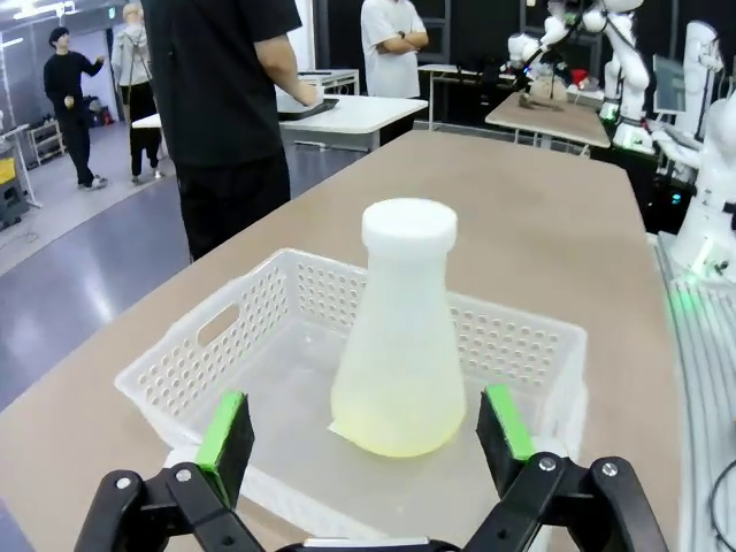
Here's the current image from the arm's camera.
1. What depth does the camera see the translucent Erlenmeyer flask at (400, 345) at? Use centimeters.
Somewhere near 24.0 cm.
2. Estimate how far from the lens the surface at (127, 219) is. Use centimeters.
Around 278.3 cm.
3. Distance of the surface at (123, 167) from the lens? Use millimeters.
I'd say 3885 mm.
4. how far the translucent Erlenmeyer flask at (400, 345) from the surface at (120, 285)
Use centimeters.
I'd say 227.2 cm.
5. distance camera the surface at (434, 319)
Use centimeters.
Roughly 23.8 cm from the viewpoint.
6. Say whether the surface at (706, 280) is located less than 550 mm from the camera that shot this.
nope
